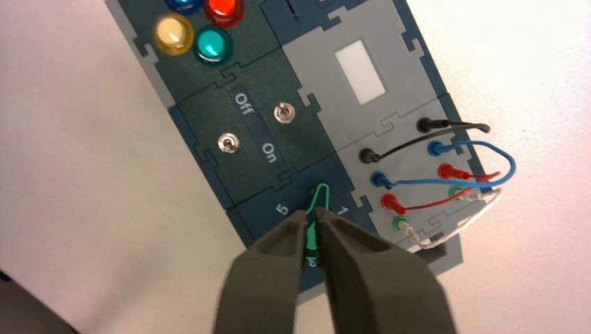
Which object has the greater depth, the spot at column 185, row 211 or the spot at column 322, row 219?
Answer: the spot at column 185, row 211
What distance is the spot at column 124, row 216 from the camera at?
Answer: ~33.9 cm
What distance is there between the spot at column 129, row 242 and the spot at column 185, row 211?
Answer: ~7.5 cm
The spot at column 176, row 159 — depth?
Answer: ~33.4 cm
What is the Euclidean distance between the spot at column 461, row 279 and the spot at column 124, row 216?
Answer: ~40.5 cm
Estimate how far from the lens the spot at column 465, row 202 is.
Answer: ~25.9 cm
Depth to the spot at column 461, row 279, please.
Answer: ~35.5 cm
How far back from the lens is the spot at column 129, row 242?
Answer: ~34.2 cm
